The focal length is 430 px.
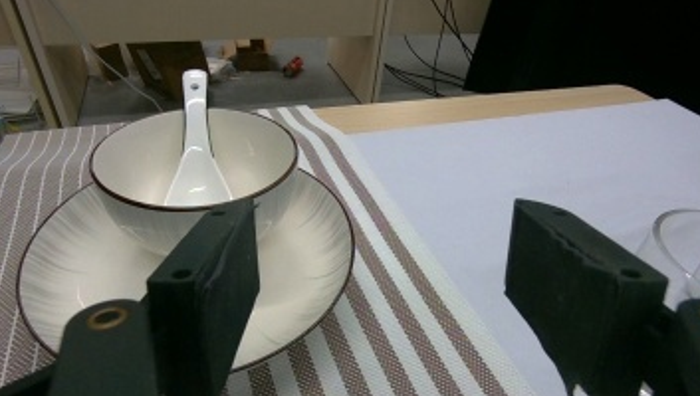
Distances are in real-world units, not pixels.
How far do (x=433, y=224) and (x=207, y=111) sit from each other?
0.595 ft

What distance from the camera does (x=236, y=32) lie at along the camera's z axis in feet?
4.997

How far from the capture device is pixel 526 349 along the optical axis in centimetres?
24.9

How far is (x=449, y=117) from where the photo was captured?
1.676 ft

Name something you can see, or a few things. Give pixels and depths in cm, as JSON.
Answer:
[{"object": "spoon", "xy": [195, 147], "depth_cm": 27.7}, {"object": "plate", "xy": [58, 266], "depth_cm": 23.9}, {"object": "bowl", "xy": [139, 167], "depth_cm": 26.6}, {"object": "striped placemat", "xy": [395, 355], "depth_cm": 23.8}]

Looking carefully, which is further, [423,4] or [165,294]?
[423,4]

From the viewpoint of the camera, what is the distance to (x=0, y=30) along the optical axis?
1.261 metres

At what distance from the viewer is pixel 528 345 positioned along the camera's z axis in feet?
0.824

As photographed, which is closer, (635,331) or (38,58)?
(635,331)

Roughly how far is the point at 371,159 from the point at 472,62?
1435 mm

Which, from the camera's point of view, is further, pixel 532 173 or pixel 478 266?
pixel 532 173

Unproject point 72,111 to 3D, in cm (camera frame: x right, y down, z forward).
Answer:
(-100.9, -31.4, 154.7)

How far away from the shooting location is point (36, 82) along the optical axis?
1367 millimetres

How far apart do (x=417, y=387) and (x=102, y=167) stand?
209mm

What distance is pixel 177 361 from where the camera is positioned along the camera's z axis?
0.070 metres

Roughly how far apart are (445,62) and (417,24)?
2.207 ft

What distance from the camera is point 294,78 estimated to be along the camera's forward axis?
2106 mm

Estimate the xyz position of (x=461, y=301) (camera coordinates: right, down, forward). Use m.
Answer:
(0.070, 0.066, 0.272)
